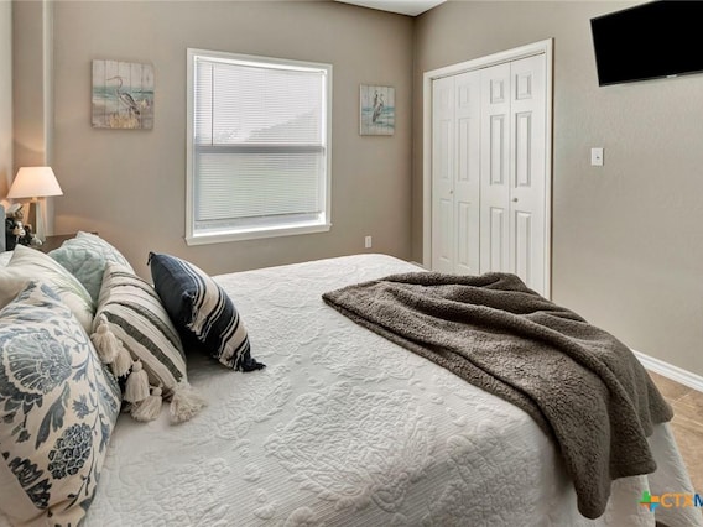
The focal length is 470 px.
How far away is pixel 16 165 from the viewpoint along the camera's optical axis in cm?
303

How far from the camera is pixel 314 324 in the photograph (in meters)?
1.77

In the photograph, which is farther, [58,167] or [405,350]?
[58,167]

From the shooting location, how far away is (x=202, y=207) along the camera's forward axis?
3.95m

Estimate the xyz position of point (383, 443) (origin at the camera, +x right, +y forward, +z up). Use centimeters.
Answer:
(7, 102, -39)

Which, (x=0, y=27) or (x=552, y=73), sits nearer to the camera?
(x=0, y=27)

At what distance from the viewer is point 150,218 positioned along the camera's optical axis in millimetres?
3706

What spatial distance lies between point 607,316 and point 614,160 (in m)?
1.04

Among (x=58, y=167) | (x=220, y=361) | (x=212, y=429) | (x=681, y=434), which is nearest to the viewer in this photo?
(x=212, y=429)

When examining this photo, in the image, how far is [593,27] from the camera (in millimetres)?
2899

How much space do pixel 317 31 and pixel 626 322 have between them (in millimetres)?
3467

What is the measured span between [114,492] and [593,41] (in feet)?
11.2

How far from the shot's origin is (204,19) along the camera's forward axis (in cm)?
370

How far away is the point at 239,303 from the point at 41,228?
182 cm

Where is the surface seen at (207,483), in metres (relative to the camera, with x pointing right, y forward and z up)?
(-0.28, 0.91, -0.43)

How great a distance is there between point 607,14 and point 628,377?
2544 mm

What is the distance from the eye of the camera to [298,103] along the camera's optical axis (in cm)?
428

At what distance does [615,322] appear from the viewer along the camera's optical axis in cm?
314

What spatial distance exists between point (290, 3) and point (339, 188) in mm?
1668

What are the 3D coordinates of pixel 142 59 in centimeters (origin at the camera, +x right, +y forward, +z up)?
(-158, 352, 154)

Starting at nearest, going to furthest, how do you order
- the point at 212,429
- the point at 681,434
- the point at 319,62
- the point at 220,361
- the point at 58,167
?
the point at 212,429
the point at 220,361
the point at 681,434
the point at 58,167
the point at 319,62

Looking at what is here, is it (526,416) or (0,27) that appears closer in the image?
(526,416)

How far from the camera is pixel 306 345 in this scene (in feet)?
5.21
